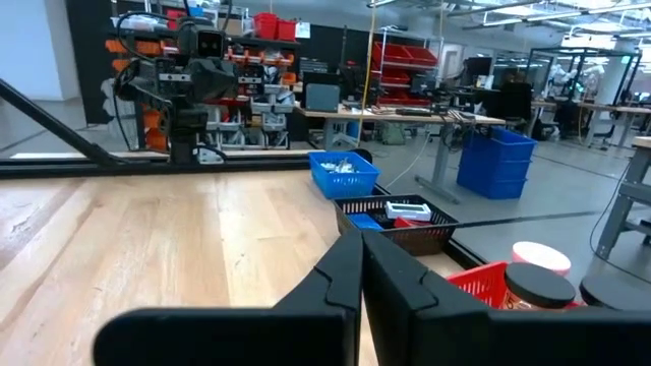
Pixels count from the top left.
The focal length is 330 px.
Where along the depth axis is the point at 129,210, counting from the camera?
20.8 inches
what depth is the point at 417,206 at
20.0 inches
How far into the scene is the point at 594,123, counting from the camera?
183.9 inches
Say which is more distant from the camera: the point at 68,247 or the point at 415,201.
the point at 415,201
